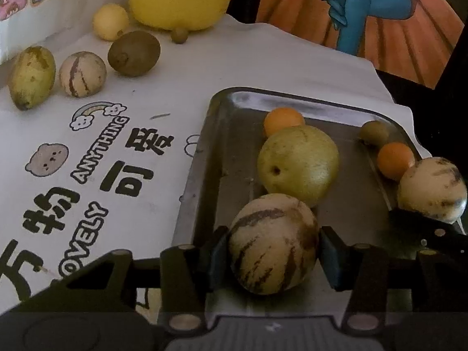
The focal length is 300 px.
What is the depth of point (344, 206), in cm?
22.2
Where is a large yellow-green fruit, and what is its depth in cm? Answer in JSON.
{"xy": [298, 165], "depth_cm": 17.9}
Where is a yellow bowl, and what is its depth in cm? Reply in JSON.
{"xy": [181, 0], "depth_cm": 38.1}
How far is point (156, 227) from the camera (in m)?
0.169
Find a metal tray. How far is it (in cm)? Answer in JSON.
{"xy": [206, 163], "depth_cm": 20.6}
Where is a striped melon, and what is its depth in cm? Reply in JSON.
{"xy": [273, 243], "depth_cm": 13.3}
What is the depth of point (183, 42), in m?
0.410
